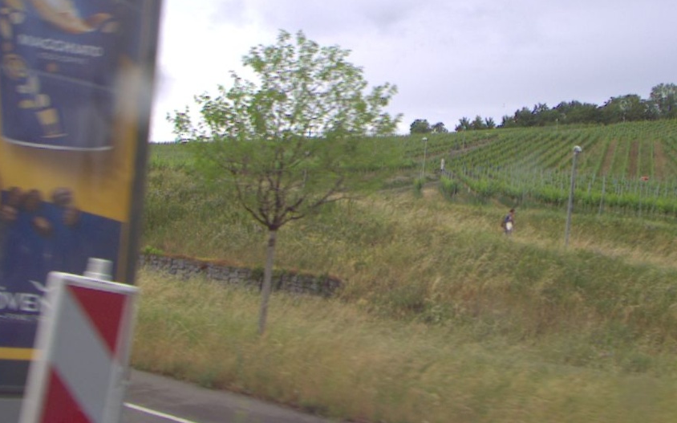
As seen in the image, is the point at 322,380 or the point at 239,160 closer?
the point at 322,380

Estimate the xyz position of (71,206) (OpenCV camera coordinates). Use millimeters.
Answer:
(-1433, -18, 4371)

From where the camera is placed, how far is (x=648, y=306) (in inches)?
849

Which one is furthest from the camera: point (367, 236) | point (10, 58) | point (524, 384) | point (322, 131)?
point (367, 236)

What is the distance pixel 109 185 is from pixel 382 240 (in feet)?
73.6

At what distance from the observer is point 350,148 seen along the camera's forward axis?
1391cm

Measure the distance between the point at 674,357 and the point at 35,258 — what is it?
17546 millimetres

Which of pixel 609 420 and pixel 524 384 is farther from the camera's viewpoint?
pixel 524 384

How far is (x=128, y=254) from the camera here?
477cm

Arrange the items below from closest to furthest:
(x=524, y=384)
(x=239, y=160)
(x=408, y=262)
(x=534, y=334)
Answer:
(x=524, y=384), (x=239, y=160), (x=534, y=334), (x=408, y=262)

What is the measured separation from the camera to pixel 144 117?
4.86 metres

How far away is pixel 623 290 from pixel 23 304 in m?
21.3

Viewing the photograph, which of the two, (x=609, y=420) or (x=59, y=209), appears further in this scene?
(x=609, y=420)

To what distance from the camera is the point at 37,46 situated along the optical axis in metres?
4.31

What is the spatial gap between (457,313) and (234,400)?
1214 centimetres

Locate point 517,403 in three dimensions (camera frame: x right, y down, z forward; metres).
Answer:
(2.38, 2.45, 10.22)

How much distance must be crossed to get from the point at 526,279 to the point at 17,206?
68.7 feet

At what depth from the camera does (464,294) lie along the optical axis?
22.8 meters

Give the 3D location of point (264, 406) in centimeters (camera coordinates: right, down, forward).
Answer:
(-94, 240, 1003)

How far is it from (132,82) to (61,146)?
58 cm

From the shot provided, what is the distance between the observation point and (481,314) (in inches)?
847

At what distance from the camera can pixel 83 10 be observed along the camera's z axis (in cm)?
444

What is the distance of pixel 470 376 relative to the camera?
12462mm
